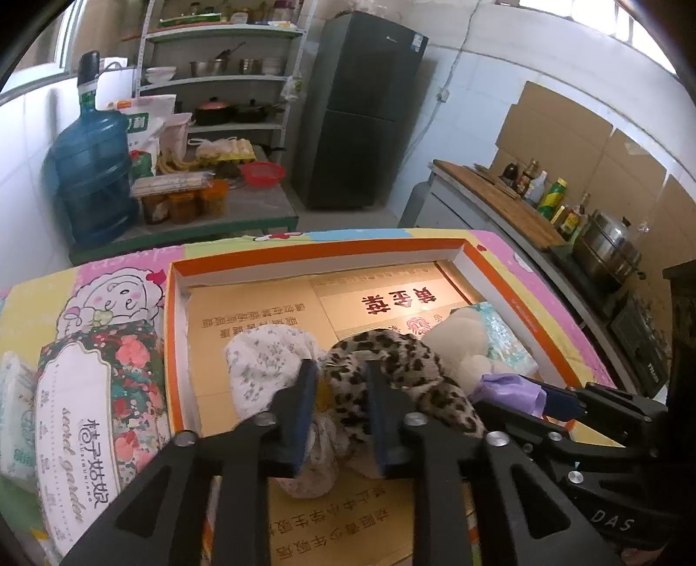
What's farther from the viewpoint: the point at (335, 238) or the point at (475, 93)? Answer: The point at (475, 93).
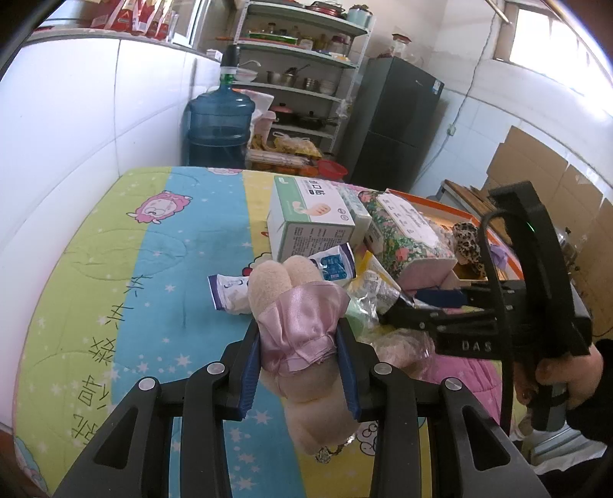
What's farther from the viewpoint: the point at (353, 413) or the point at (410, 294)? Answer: The point at (410, 294).
